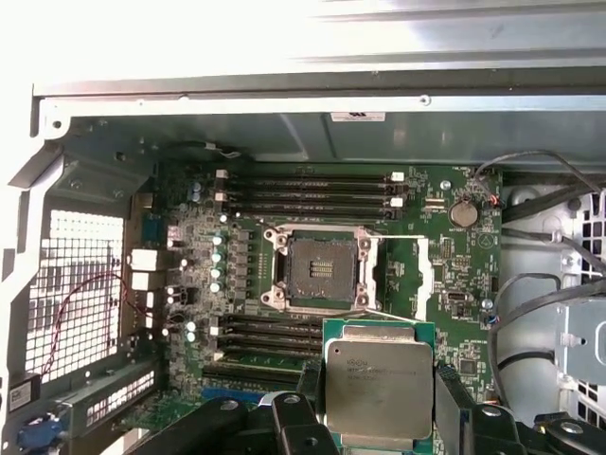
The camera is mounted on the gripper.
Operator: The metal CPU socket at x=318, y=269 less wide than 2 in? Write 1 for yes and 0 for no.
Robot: 0
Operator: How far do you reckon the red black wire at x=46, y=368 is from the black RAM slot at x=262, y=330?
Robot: about 6.1 in
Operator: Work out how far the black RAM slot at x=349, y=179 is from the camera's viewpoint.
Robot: about 12.4 in
